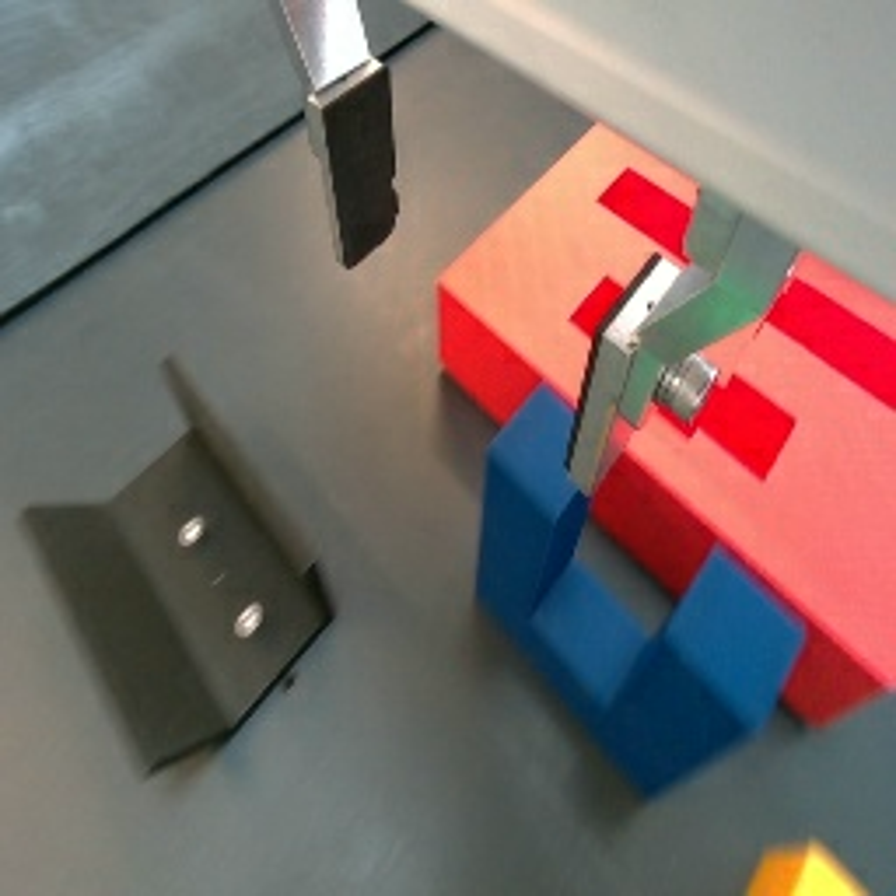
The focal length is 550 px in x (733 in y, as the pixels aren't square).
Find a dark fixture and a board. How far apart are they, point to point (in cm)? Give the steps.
Dark fixture: pixel (183, 579), depth ≈ 26.7 cm
Board: pixel (530, 299), depth ≈ 27.8 cm
Difference across the image ≈ 20.2 cm
Depth difference = 27.8 - 26.7 = 1.1 cm
Distance = sqrt(difference across the image^2 + depth difference^2) = sqrt(20.2^2 + 1.1^2) = 20.2 cm
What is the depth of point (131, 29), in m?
0.38
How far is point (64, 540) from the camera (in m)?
0.25
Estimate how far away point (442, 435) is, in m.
0.31
